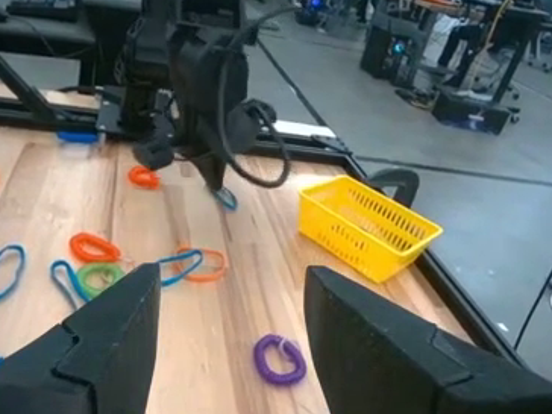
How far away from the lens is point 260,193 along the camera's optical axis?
724mm

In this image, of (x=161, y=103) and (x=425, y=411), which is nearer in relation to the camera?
(x=425, y=411)

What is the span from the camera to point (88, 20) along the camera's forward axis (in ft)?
3.336

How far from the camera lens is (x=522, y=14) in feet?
12.865

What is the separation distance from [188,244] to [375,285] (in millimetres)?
222

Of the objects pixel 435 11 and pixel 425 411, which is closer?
pixel 425 411

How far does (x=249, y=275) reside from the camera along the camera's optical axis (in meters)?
0.554

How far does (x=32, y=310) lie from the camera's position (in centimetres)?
41.9

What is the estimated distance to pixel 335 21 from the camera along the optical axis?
609.2 centimetres

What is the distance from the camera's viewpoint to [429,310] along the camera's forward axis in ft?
1.932

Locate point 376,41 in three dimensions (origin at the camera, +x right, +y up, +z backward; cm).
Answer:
(97.9, 164.7, -508.4)

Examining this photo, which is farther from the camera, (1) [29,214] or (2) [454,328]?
(2) [454,328]

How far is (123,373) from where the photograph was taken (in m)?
0.073

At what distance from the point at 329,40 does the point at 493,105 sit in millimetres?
2442

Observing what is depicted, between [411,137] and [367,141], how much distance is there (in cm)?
48.3

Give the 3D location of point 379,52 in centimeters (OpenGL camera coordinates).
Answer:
(100.1, 153.1, -505.7)

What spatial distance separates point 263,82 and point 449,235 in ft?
7.167

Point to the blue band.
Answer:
[226, 199]
